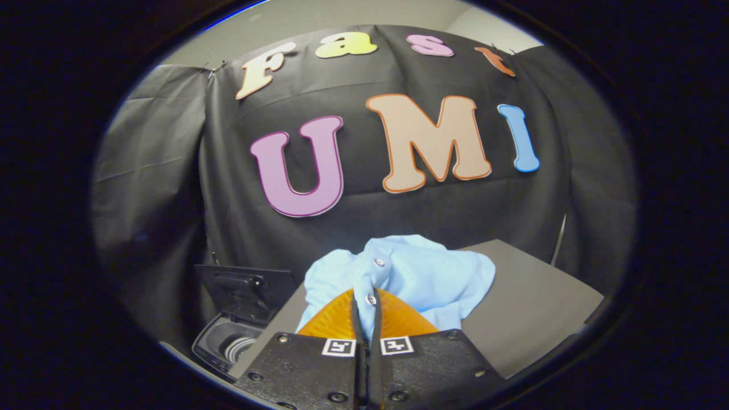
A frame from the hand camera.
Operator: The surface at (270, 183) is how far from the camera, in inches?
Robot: Approx. 20.1 inches.
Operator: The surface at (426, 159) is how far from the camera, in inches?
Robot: Approx. 17.7 inches.
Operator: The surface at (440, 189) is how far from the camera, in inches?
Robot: Approx. 18.5 inches.
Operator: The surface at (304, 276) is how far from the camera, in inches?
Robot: Approx. 21.8 inches.
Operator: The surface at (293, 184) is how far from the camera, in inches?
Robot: Approx. 20.0 inches.
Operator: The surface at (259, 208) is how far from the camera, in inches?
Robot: Approx. 20.9 inches.
